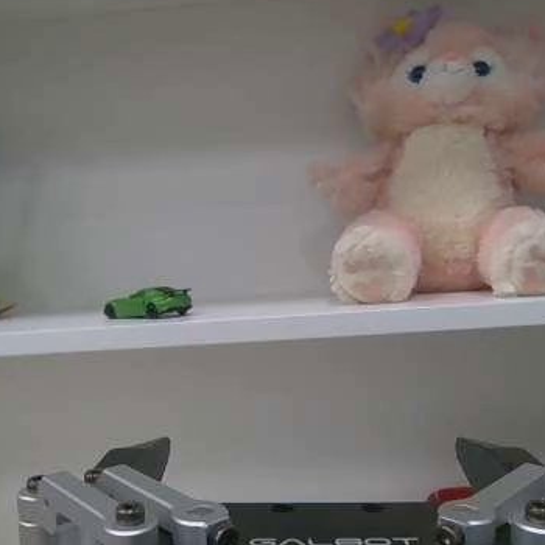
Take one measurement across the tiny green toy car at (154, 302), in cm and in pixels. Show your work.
Real span ≈ 7.8 cm
Edge pixels: (104, 304), (192, 301)
Apparent span = sqrt((192 - 104)^2 + (304 - 301)^2) = 88 px
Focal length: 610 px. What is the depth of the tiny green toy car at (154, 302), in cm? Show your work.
Distance from the camera = focal length * real span / apparent span = 610 * 7.8 / 88 = 54.1 cm
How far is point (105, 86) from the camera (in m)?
0.683
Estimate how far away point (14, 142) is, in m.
0.699
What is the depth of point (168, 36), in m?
0.670
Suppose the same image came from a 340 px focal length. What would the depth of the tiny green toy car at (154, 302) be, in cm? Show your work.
Distance from the camera = focal length * real span / apparent span = 340 * 7.8 / 88 = 30.1 cm
